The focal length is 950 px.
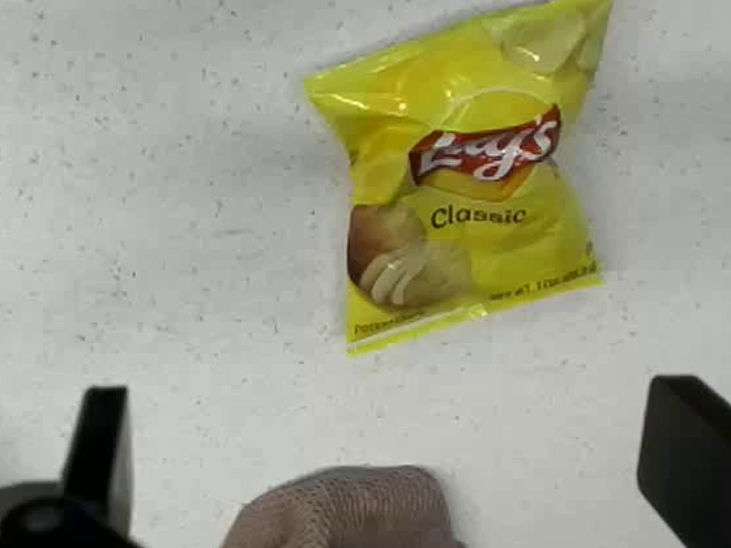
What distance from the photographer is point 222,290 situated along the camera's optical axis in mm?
475

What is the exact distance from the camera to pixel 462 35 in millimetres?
404

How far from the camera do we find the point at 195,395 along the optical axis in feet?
1.659

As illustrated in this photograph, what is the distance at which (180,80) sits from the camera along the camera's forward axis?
0.414 meters

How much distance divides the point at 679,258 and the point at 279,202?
0.214m

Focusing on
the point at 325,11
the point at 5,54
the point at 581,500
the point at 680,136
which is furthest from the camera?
the point at 581,500

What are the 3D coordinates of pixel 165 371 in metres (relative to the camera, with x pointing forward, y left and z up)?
(0.492, 0.106, -0.051)

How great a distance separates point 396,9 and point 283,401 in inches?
8.48

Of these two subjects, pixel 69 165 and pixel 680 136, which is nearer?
pixel 69 165

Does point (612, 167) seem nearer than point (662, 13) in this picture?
No

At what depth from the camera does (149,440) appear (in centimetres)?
51.4

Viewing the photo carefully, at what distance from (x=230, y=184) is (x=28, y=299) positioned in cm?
11.7

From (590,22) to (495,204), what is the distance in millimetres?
83

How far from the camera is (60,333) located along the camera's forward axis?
46.6 centimetres

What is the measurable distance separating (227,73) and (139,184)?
0.066 metres

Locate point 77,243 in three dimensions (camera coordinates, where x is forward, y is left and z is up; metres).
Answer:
(0.443, 0.138, 0.015)

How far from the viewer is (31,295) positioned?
1.480 ft

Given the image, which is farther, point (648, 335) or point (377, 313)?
point (648, 335)

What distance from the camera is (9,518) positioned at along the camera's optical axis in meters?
0.106

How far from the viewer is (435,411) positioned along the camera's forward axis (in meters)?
0.547

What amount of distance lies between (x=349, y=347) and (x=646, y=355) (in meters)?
0.182

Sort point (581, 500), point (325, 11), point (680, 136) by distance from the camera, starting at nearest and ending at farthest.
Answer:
point (325, 11)
point (680, 136)
point (581, 500)

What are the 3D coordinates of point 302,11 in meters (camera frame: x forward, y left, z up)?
(0.412, 0.028, 0.112)
